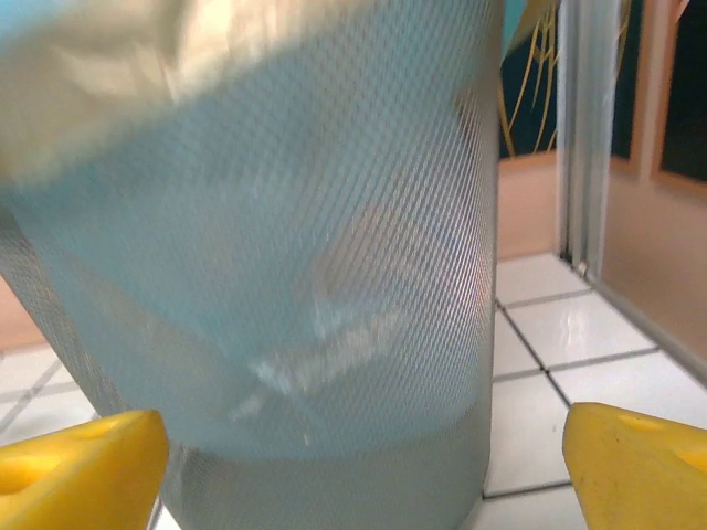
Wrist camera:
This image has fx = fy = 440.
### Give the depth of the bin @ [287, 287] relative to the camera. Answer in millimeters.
128 millimeters

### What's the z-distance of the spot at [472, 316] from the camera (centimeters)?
17.7 centimeters

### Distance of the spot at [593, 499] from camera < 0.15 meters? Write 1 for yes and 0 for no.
1

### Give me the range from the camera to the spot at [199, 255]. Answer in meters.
0.118 meters

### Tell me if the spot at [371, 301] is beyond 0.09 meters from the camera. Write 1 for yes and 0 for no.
1

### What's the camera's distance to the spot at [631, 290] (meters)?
0.475 meters

